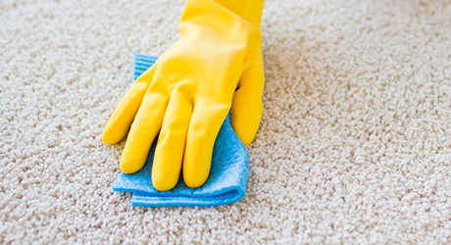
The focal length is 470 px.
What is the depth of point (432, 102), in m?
0.49
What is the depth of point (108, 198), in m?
0.40
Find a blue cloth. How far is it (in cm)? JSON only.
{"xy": [181, 195], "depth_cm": 39.4}
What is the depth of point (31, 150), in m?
0.43
